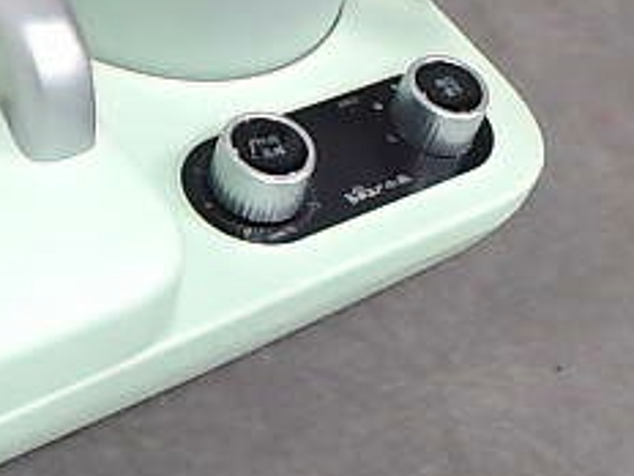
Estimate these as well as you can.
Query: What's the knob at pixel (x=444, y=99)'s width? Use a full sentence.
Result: From the image, the width of the knob at pixel (x=444, y=99) is estimated at 3.2 cm.
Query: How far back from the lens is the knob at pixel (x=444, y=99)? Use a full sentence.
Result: The knob at pixel (x=444, y=99) has a depth from the camera of 45.2 cm.
